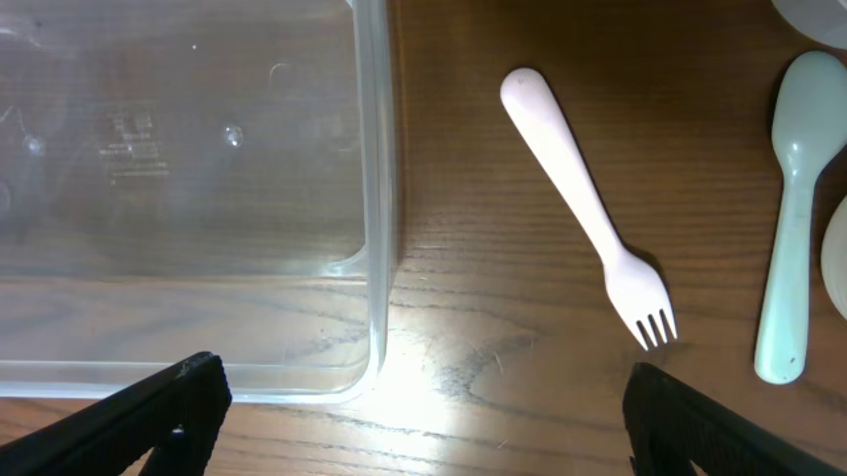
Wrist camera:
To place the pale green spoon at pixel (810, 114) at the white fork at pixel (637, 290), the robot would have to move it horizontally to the left in the image.
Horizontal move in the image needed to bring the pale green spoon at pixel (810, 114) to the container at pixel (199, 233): left.
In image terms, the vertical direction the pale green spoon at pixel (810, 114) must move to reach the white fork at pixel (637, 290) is down.
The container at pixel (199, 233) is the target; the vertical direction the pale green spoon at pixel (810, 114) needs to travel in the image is down.
